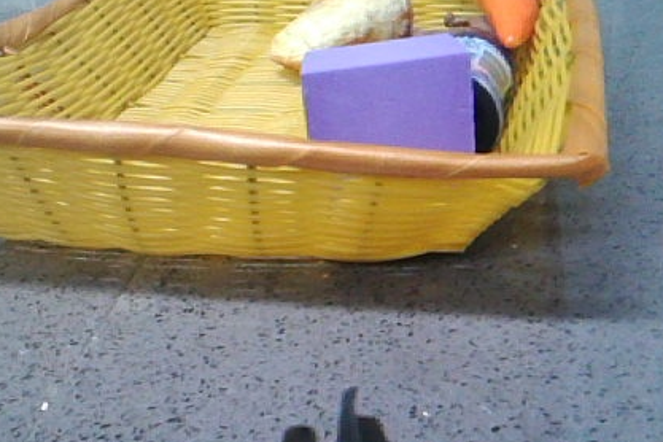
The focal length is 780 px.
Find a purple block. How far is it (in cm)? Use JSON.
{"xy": [399, 93], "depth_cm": 27.2}
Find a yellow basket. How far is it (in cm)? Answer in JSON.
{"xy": [145, 156], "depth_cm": 25.2}
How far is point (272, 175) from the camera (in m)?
0.249
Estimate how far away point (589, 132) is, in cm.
24.5
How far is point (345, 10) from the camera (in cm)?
46.2
